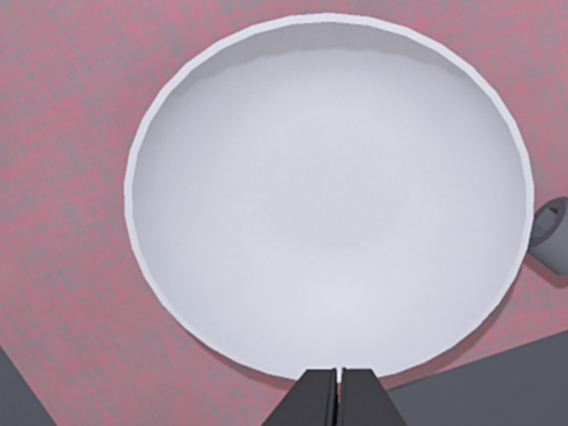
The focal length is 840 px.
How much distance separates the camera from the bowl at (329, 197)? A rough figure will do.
roughly 38 cm
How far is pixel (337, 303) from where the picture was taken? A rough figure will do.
roughly 40 cm
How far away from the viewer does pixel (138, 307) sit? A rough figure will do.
roughly 42 cm
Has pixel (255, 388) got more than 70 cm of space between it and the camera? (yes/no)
no
